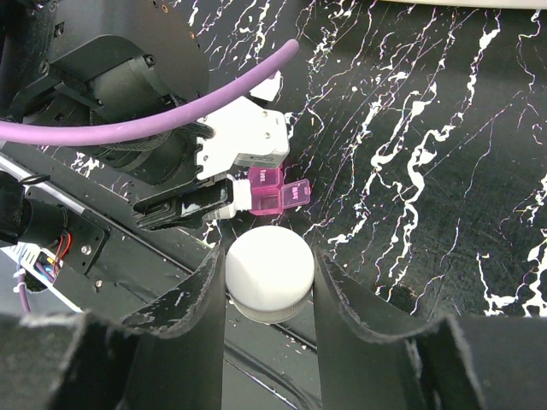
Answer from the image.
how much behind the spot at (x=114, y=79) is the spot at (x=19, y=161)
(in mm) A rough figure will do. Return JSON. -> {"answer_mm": 427}
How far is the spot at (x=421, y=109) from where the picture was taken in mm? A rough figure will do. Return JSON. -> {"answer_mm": 381}
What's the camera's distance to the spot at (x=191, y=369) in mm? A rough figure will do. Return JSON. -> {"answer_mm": 73}
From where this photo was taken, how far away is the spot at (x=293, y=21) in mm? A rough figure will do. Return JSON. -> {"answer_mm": 471}
